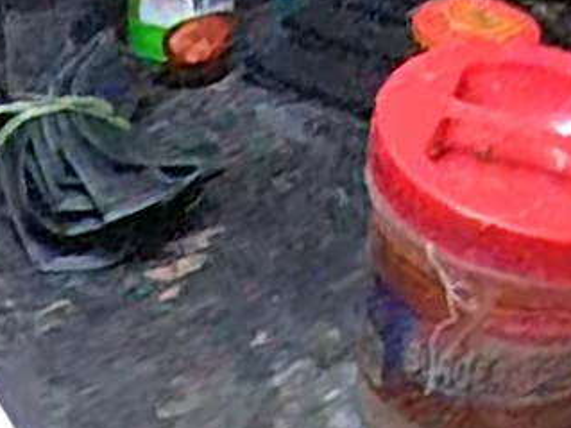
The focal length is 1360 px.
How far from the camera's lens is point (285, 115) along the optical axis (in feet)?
2.528

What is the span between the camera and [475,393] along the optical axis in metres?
0.502

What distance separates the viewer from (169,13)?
75.3 cm

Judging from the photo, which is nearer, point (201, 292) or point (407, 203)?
point (407, 203)

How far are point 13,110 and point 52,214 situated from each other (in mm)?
68

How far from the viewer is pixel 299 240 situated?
670 millimetres

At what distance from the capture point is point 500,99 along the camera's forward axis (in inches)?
20.16

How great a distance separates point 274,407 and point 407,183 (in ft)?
0.459

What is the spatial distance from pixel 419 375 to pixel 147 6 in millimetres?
325

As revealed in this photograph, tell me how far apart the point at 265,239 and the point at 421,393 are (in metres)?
0.175

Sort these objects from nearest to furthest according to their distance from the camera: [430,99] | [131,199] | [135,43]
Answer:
[430,99] < [131,199] < [135,43]

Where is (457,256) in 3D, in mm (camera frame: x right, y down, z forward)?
(59, 15, 469)

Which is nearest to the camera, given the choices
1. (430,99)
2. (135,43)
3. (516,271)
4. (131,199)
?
(516,271)

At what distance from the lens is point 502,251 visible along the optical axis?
45.6 cm

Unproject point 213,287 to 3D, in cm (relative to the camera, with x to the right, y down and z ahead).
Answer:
(-3.3, 3.4, 63.2)

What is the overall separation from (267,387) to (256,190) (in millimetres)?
152

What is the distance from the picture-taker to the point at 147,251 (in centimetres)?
64.9

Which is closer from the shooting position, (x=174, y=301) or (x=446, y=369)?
(x=446, y=369)

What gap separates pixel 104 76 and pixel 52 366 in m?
0.192

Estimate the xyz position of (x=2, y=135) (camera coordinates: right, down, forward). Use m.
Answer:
(-0.138, -0.038, 0.668)

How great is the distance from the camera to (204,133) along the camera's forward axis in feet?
2.494

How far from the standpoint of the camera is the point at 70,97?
674mm

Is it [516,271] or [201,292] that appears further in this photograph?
[201,292]
